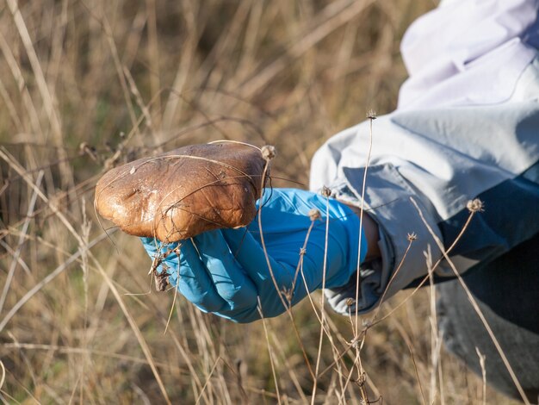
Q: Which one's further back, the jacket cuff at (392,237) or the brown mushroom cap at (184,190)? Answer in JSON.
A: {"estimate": "jacket cuff"}
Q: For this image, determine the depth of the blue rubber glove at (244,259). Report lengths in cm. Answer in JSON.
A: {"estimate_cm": 73.9}
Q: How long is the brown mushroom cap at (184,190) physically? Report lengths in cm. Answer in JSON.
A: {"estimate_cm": 10.8}
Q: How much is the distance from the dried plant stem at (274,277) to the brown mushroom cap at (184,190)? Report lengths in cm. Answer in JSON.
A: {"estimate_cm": 10.7}
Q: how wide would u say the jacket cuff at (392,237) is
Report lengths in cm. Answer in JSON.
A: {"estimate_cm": 11.2}
